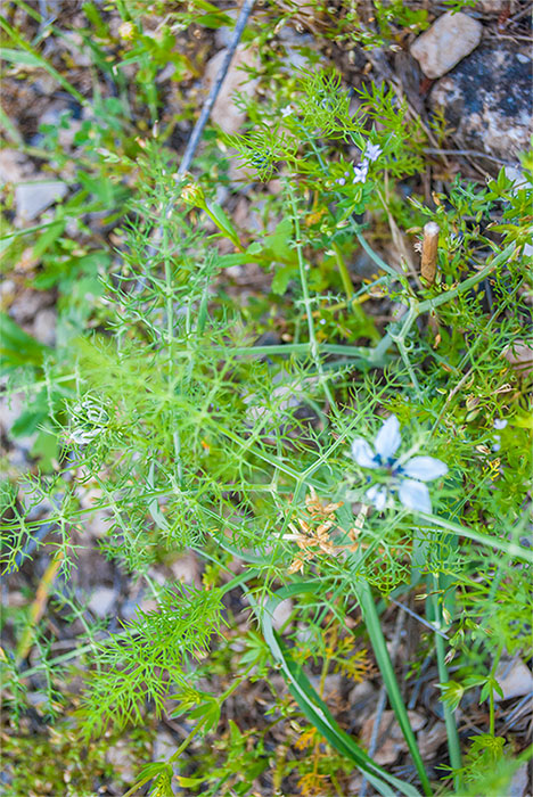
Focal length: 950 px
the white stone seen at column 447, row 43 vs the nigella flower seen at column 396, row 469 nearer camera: the nigella flower
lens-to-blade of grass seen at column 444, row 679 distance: 35.9 cm
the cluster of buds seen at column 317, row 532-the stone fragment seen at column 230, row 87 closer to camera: the cluster of buds
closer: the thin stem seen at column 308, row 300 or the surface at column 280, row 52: the thin stem seen at column 308, row 300
